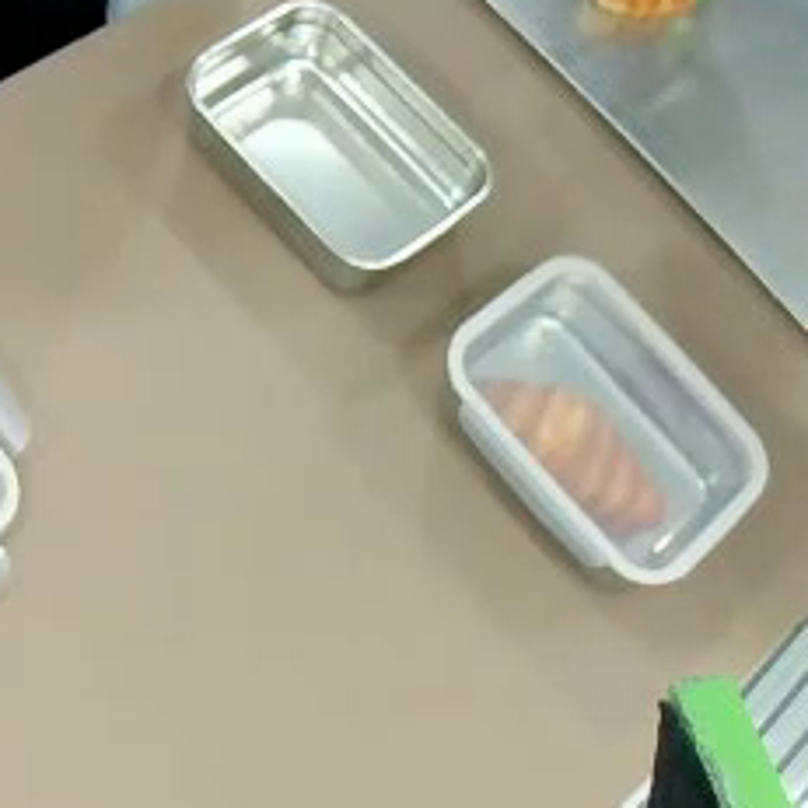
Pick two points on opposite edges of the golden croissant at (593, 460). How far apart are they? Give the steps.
True size ≈ 12.0 cm
Opposite edges: (520, 381), (653, 525)
Apparent size = √((653 − 520)² + (525 − 381)²) = 196 px
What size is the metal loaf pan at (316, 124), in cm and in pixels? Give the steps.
True size ≈ 18.4 cm
Opposite edges: (237, 33), (428, 242)
Apparent size = √((428 − 237)² + (242 − 33)²) = 283 px
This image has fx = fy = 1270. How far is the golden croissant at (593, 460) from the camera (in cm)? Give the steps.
Distance = focal length × true size ÷ apparent size = 1270 × 12.0 ÷ 196 = 77.8 cm
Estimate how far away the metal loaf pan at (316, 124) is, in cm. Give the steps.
Distance = focal length × true size ÷ apparent size = 1270 × 18.4 ÷ 283 = 82.6 cm
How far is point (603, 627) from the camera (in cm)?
73.5
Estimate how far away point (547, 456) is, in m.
0.736
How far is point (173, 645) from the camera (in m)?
0.684
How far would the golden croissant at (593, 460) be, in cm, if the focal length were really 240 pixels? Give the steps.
Distance = focal length × true size ÷ apparent size = 240 × 12.0 ÷ 196 = 14.7 cm
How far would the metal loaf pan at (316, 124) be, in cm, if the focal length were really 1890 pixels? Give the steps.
Distance = focal length × true size ÷ apparent size = 1890 × 18.4 ÷ 283 = 122.9 cm
